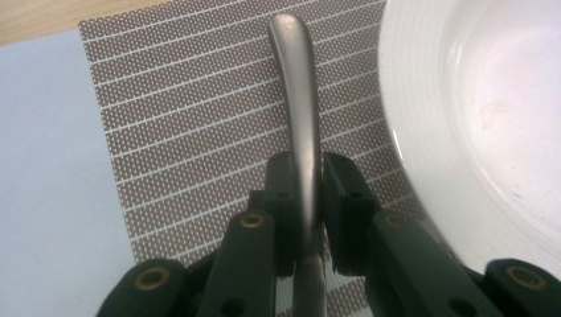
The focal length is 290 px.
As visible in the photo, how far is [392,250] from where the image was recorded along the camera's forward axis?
61 mm

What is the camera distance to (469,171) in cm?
10.6

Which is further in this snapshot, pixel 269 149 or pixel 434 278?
pixel 269 149

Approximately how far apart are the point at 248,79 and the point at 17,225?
0.117m

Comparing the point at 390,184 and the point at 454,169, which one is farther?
the point at 390,184

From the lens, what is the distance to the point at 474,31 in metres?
0.134

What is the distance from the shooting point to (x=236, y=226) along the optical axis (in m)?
0.069

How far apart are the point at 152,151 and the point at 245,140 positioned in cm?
4.2

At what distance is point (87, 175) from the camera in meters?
0.125

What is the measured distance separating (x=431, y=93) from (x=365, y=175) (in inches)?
1.71

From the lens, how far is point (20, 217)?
0.120 m

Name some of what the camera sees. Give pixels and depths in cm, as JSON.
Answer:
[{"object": "white plate", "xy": [476, 99], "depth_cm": 13.5}, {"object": "metal utensil", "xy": [301, 99], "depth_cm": 10.6}, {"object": "striped grey placemat", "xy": [199, 132], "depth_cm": 13.2}]

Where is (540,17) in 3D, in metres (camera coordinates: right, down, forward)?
(0.130, -0.071, 0.143)

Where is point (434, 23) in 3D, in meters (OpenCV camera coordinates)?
(0.064, -0.057, 0.119)

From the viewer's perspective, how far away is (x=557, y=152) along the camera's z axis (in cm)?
13.2

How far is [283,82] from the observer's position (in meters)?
0.112

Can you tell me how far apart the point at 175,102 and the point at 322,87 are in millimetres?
71

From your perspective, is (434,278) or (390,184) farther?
(390,184)
